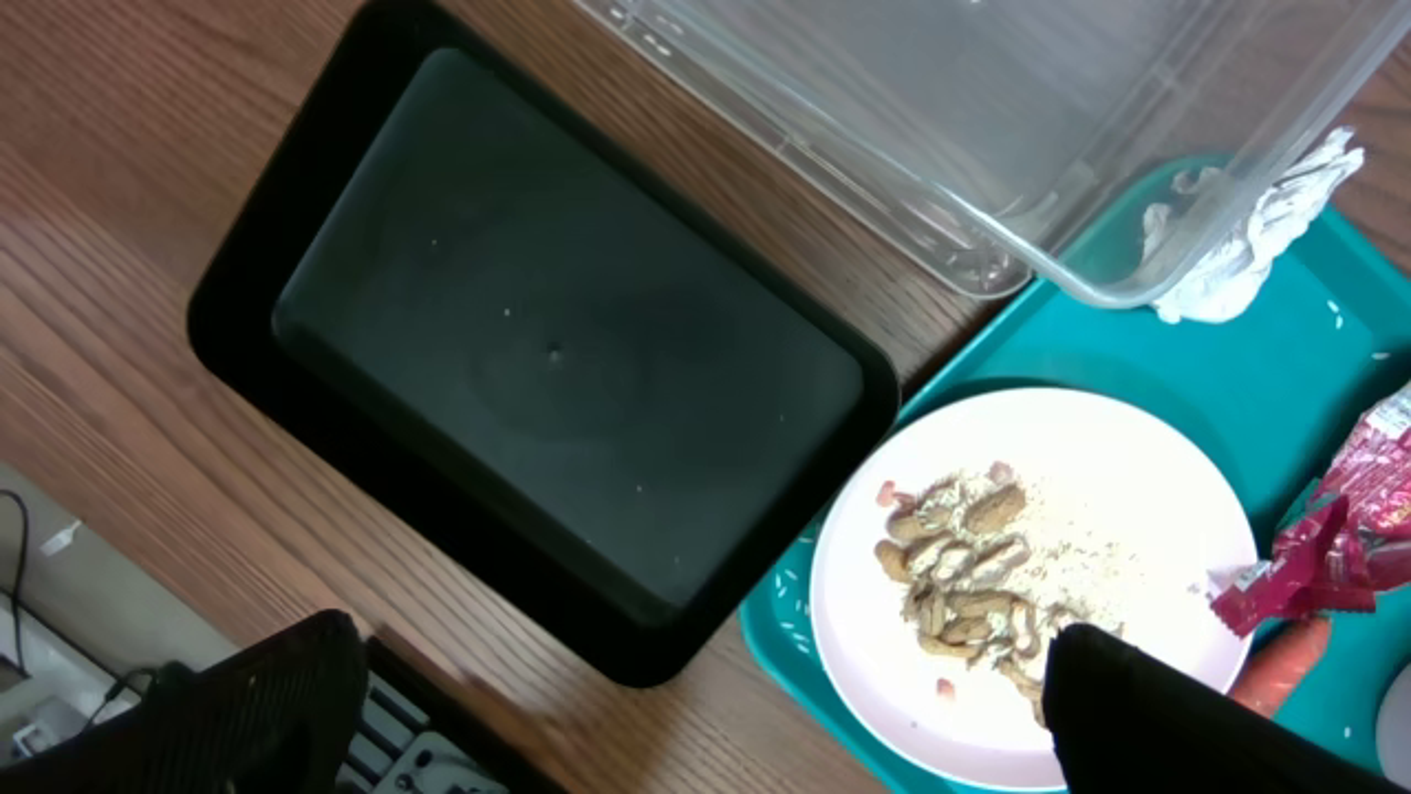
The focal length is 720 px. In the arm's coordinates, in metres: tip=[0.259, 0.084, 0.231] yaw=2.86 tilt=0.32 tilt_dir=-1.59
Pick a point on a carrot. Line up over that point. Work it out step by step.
Carrot: at (1290, 653)
Spot straight below the gripper: (751, 397)
Gap right in the picture ≈ 0.235 m
Gap up in the picture ≈ -0.105 m
Picture right, in the arm's axes = (cos(yaw), sin(yaw)) = (cos(2.86), sin(2.86)) = (-0.961, 0.278)
Picture up, in the arm's axes = (-sin(yaw), cos(yaw)) = (-0.278, -0.961)
Move = gap right × picture right + gap up × picture up = 0.235 × (-0.961, 0.278) + (-0.105) × (-0.278, -0.961) = (-0.197, 0.166) m
New position = tip + move = (0.259, 0.084) + (-0.197, 0.166) = (0.062, 0.250) m
Distance to move = √((-0.197)² + 0.166²) = 0.258 m
Lined up before moving (within 0.02 m)? 0.258 ≥ 0.02, so no
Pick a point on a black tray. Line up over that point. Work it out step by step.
Black tray: at (501, 327)
Spot straight below the gripper: (751, 397)
Gap right in the picture ≈ -0.117 m
Gap up in the picture ≈ 0.031 m
Picture right, in the arm's axes = (cos(yaw), sin(yaw)) = (cos(2.86), sin(2.86)) = (-0.961, 0.278)
Picture up, in the arm's axes = (-sin(yaw), cos(yaw)) = (-0.278, -0.961)
Move = gap right × picture right + gap up × picture up = -0.117 × (-0.961, 0.278) + 0.031 × (-0.278, -0.961) = (0.104, -0.062) m
New position = tip + move = (0.259, 0.084) + (0.104, -0.062) = (0.363, 0.022) m
Distance to move = √(0.104² + (-0.062)²) = 0.121 m
Lined up before moving (within 0.02 m)? 0.121 ≥ 0.02, so no
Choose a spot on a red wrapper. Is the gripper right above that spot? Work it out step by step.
Red wrapper: at (1339, 561)
Spot straight below the gripper: (751, 397)
Gap right in the picture ≈ 0.242 m
Gap up in the picture ≈ -0.059 m
Picture right, in the arm's axes = (cos(yaw), sin(yaw)) = (cos(2.86), sin(2.86)) = (-0.961, 0.278)
Picture up, in the arm's axes = (-sin(yaw), cos(yaw)) = (-0.278, -0.961)
Move = gap right × picture right + gap up × picture up = 0.242 × (-0.961, 0.278) + (-0.059) × (-0.278, -0.961) = (-0.216, 0.124) m
New position = tip + move = (0.259, 0.084) + (-0.216, 0.124) = (0.043, 0.208) m
Distance to move = √((-0.216)² + 0.124²) = 0.249 m
Lined up (within 0.02 m)? 0.249 ≥ 0.02, so no
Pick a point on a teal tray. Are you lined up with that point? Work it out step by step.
Teal tray: at (1262, 382)
Spot straight below the gripper: (751, 397)
Gap right in the picture ≈ 0.218 m
Gap up in the picture ≈ 0.012 m
Picture right, in the arm's axes = (cos(yaw), sin(yaw)) = (cos(2.86), sin(2.86)) = (-0.961, 0.278)
Picture up, in the arm's axes = (-sin(yaw), cos(yaw)) = (-0.278, -0.961)
Move = gap right × picture right + gap up × picture up = 0.218 × (-0.961, 0.278) + 0.012 × (-0.278, -0.961) = (-0.213, 0.049) m
New position = tip + move = (0.259, 0.084) + (-0.213, 0.049) = (0.046, 0.133) m
Distance to move = √((-0.213)² + 0.049²) = 0.219 m
Lined up (within 0.02 m)? 0.219 ≥ 0.02, so no
